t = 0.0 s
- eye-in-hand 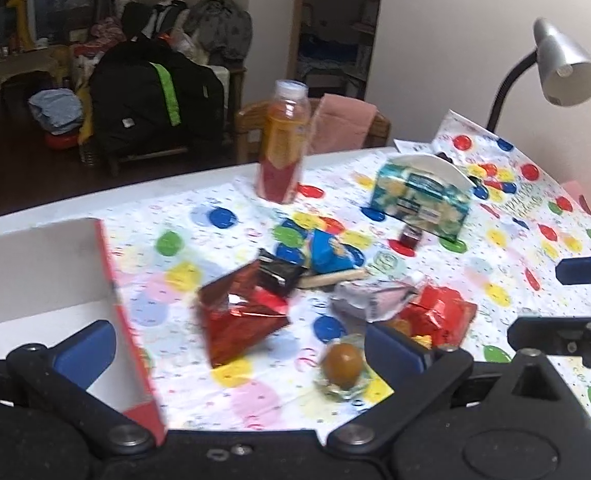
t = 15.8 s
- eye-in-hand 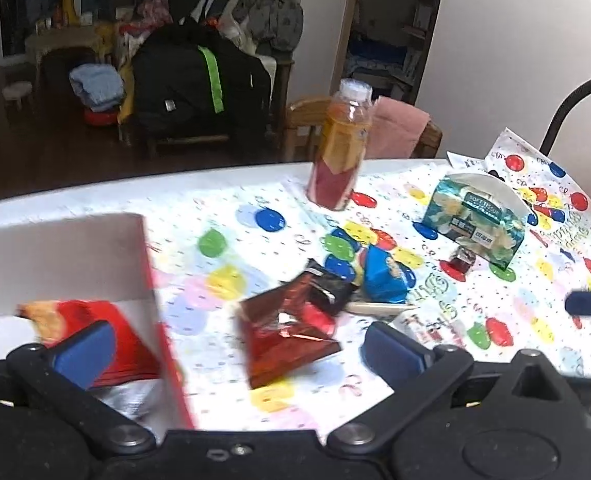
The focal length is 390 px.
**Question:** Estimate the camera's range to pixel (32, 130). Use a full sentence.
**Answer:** The depth of pixel (32, 130) is 82.5 in.

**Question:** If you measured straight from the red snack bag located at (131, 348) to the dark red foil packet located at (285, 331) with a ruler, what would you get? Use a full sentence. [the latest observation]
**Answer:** The real-world distance between the red snack bag located at (131, 348) and the dark red foil packet located at (285, 331) is approximately 5.1 in.

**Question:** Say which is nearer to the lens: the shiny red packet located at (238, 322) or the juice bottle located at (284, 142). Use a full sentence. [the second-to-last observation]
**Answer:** Depth-wise, of the shiny red packet located at (238, 322) and the juice bottle located at (284, 142), the nearer is the shiny red packet.

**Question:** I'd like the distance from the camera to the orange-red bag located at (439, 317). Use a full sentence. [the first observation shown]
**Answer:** The picture puts the orange-red bag located at (439, 317) at a depth of 14.9 in.

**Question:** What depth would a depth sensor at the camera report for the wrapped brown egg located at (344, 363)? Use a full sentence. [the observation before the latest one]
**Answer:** The depth at the wrapped brown egg located at (344, 363) is 13.8 in.

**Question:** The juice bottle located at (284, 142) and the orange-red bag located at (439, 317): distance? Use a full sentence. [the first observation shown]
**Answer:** The 3D distance between the juice bottle located at (284, 142) and the orange-red bag located at (439, 317) comes to 12.8 in.

